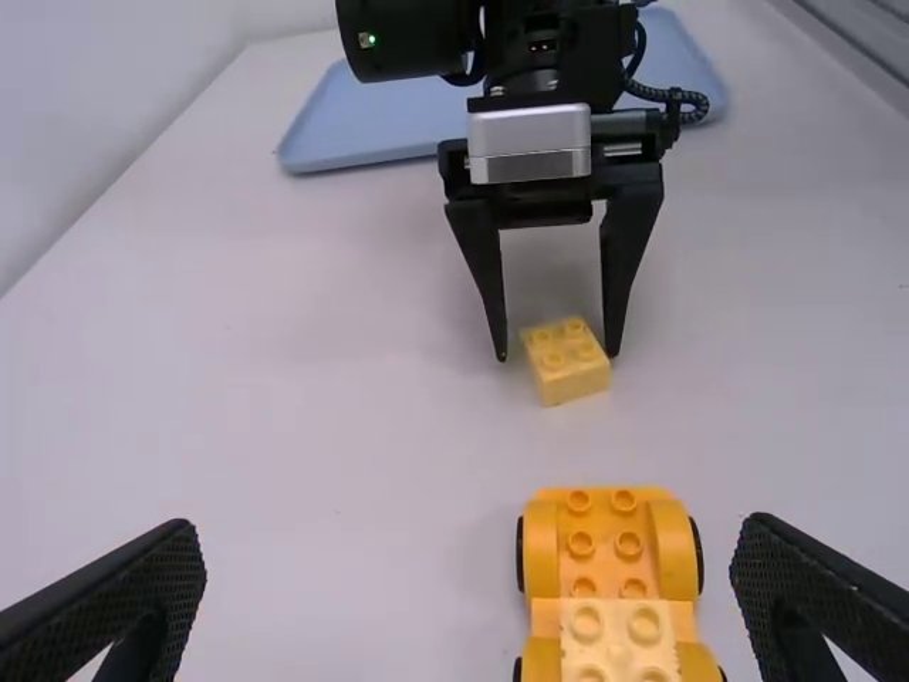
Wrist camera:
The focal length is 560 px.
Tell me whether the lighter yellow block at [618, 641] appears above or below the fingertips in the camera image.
below
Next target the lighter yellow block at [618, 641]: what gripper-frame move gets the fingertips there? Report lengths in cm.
4.2 cm to the right, 6.9 cm down, 3.2 cm forward
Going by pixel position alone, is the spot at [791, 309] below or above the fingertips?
above
